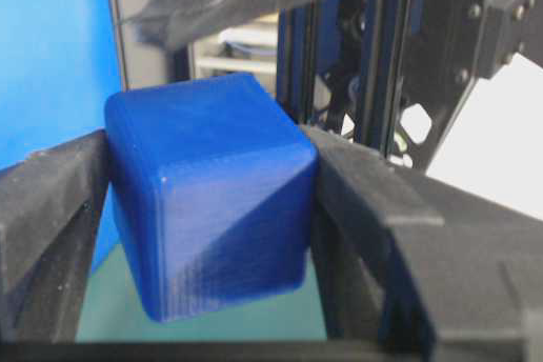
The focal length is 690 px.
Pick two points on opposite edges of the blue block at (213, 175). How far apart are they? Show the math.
True size ≈ 5.4 cm
Endpoints: (197, 80), (235, 303)
Size in the image = √((235 - 197)² + (303 - 80)²) = 226 px
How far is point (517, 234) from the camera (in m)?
0.090
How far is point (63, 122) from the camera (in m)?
0.577
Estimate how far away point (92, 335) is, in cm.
59.8
